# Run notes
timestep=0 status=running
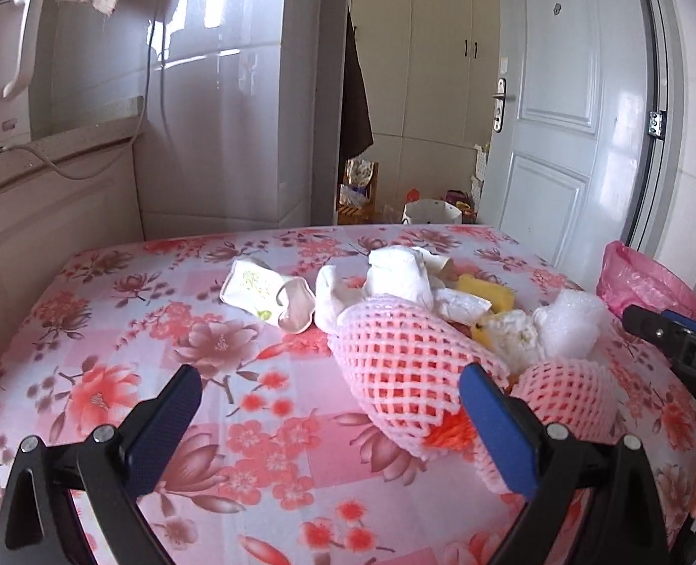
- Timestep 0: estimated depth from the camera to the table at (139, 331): 10.0 in
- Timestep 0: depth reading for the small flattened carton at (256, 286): 11.1 in
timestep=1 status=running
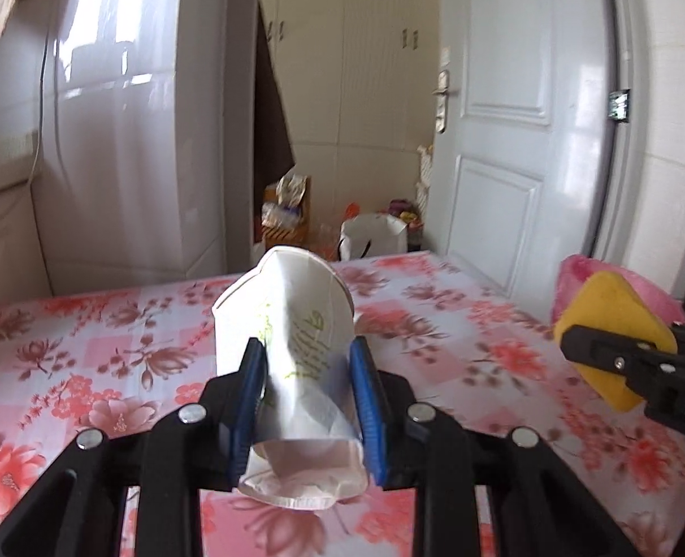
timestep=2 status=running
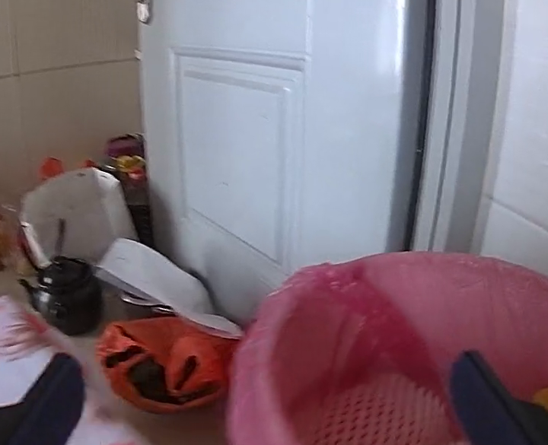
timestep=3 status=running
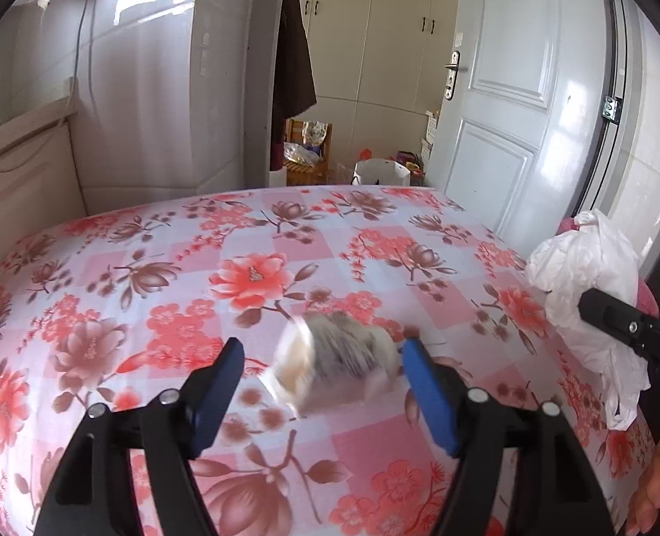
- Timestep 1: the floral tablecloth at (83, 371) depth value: 10.9 in
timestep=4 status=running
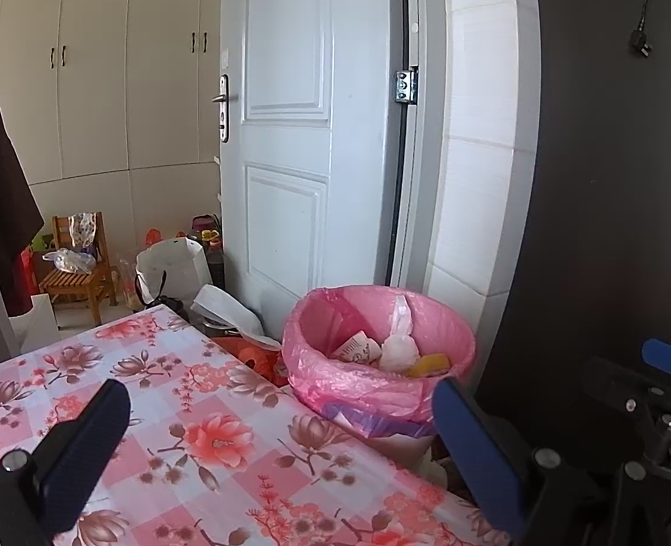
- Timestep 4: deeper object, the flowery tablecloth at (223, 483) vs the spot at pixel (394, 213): the spot at pixel (394, 213)
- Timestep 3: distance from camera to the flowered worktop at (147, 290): 8.2 in
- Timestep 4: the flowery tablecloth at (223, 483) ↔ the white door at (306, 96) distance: 40.5 in
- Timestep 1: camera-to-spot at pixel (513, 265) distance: 44.8 in
